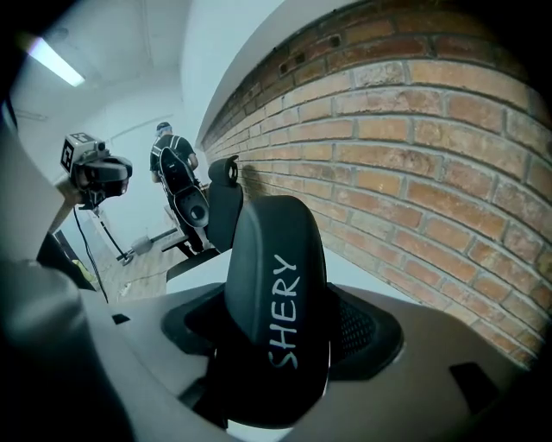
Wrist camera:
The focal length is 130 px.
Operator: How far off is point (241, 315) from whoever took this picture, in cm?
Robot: 8.2
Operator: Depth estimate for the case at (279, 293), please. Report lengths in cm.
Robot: 7.9
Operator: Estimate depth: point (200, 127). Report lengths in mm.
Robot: 933
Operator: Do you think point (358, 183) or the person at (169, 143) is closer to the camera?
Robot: point (358, 183)
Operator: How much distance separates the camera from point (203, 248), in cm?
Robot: 173.1
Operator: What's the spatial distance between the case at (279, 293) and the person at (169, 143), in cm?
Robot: 162.6
